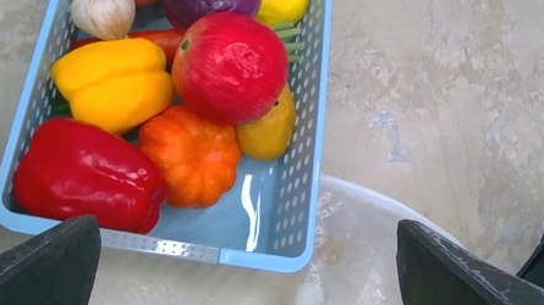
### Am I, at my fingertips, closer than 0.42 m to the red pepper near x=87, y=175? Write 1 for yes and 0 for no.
1

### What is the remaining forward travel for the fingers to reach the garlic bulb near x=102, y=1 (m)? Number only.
0.255

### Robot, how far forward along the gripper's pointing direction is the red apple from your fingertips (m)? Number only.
0.187

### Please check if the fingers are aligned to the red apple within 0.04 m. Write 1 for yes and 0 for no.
0

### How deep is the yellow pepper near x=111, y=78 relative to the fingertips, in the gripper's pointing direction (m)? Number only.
0.202

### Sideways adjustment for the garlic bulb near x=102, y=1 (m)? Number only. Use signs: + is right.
-0.118

